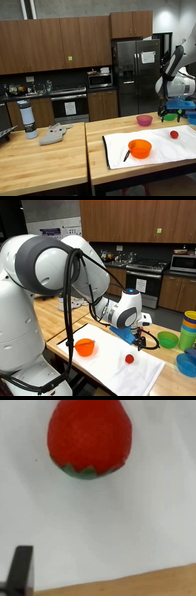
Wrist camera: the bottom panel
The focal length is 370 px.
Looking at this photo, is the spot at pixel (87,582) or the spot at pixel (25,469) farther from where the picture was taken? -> the spot at pixel (87,582)
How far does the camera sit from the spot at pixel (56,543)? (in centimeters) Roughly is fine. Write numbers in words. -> twenty-five centimetres
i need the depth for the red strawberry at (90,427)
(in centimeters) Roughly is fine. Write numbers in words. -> eighteen centimetres
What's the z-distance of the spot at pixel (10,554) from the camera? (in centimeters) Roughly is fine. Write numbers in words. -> twenty-five centimetres
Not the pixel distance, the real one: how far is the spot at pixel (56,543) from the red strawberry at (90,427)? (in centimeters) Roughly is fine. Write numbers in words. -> ten centimetres
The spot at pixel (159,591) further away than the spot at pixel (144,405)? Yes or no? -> yes
